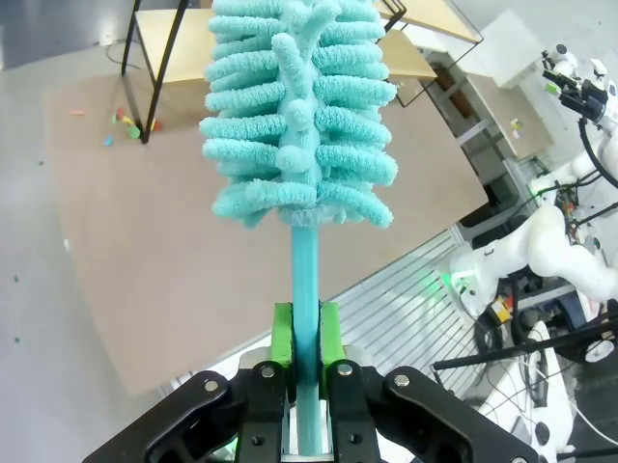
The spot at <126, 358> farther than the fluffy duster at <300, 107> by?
About 369 mm.
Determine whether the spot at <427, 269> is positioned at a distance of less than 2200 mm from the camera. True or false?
True.
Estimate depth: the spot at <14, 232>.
About 973 mm.
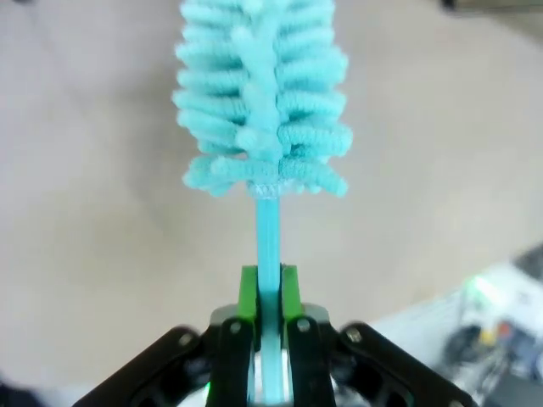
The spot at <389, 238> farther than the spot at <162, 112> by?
About 116 mm.
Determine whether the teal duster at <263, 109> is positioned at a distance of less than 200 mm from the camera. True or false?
True.
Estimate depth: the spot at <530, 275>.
About 567 mm.
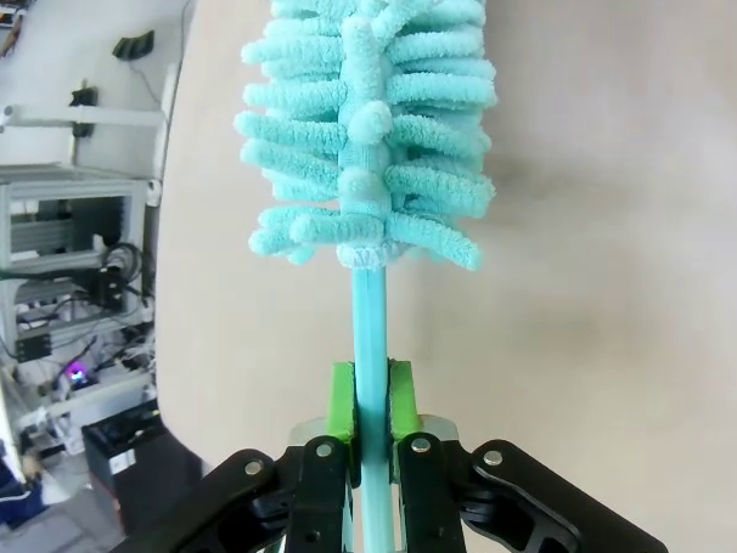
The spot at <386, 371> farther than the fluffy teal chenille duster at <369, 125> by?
About 23 mm.
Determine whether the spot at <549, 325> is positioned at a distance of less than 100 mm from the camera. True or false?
False.
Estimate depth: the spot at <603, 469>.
About 191 mm.
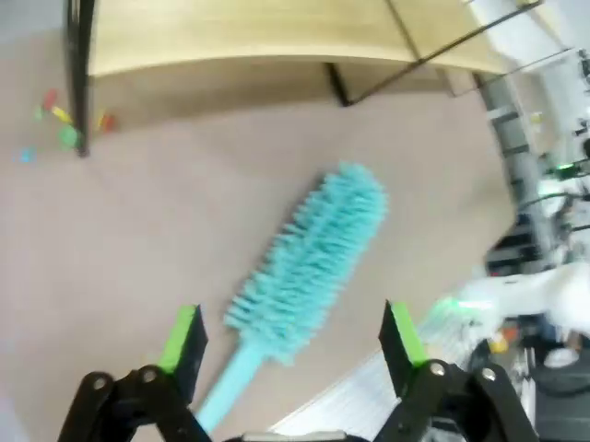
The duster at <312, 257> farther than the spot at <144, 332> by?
About 88 mm.
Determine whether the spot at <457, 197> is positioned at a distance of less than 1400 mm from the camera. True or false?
True.
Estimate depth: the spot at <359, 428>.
About 629 mm.
